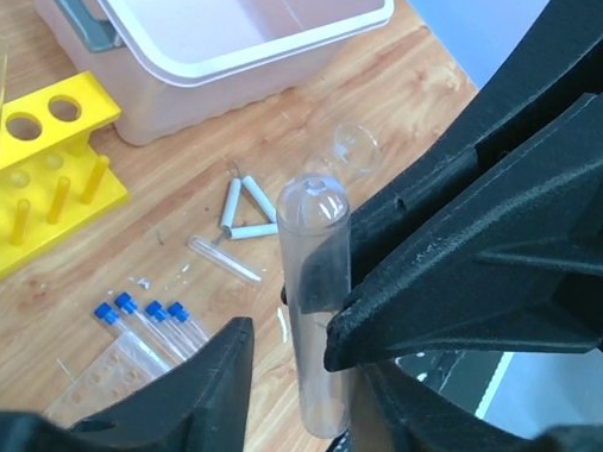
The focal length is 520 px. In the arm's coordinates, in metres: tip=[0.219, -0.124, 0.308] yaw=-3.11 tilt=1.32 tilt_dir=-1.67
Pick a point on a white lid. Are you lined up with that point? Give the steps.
White lid: at (178, 73)
Spot straight below the gripper: (295, 332)
Error right in the image ≈ -0.020 m
Error up in the image ≈ 0.217 m
Image right, in the arm's axes = (cos(yaw), sin(yaw)) = (cos(-3.11), sin(-3.11)) = (-1.000, -0.032)
Image up, in the arm's axes = (-sin(yaw), cos(yaw)) = (0.032, -1.000)
Move = error right × image right + error up × image up = -0.020 × (-1.000, -0.032) + 0.217 × (0.032, -1.000) = (0.027, -0.216) m
New position = tip + move = (0.219, -0.124) + (0.027, -0.216) = (0.246, -0.340) m
Distance to move = √(0.027² + (-0.216)²) = 0.218 m
Lined up (within 0.02 m)? 0.218 ≥ 0.02, so no
